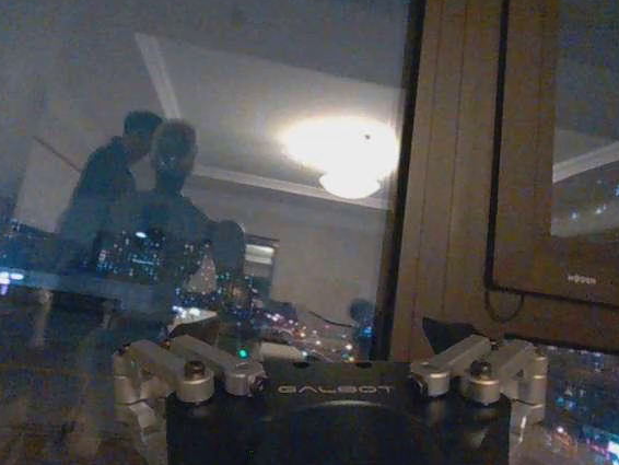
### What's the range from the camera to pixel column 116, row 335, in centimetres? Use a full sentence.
Along the camera's viewing axis, pixel column 116, row 335 is 46 centimetres out.

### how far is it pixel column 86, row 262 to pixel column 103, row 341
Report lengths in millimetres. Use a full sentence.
From pixel column 86, row 262 to pixel column 103, row 341 it is 89 millimetres.

